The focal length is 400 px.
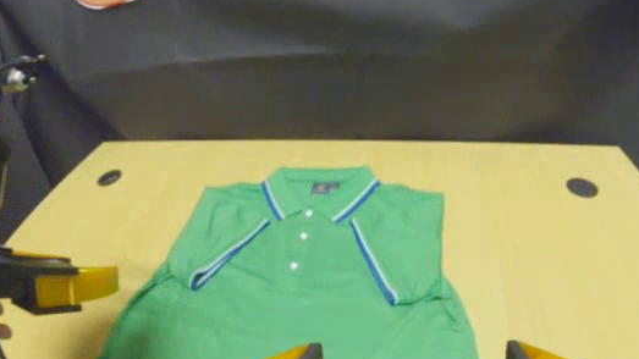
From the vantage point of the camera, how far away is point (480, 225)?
0.487 metres

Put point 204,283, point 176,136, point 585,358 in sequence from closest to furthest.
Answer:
point 585,358 → point 204,283 → point 176,136

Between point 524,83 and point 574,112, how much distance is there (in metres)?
0.120

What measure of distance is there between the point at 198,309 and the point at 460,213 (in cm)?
36.9

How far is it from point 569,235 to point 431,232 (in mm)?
192

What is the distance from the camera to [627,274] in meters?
0.357

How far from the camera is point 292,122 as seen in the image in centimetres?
72.0

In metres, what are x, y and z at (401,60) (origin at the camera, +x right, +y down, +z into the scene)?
(0.126, -0.221, 0.601)

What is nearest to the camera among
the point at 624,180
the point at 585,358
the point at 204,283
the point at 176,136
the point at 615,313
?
the point at 585,358

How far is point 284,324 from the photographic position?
38.3cm

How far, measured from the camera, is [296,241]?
1.640 feet

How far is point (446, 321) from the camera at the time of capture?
359mm

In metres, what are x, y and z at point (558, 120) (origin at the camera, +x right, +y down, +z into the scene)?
(0.425, -0.125, 0.603)

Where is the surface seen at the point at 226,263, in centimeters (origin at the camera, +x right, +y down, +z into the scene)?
(-11.9, 11.6, 47.1)

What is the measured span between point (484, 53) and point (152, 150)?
0.672 m

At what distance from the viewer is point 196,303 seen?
16.36 inches

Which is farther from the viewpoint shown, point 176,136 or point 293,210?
point 176,136

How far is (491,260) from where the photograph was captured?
42.7 cm

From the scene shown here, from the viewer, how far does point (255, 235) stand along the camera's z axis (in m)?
0.515

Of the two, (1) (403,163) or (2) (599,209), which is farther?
(1) (403,163)

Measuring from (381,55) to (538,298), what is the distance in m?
0.471

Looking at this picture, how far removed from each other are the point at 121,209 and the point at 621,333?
72.5cm

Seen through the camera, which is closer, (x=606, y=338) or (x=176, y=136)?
(x=606, y=338)
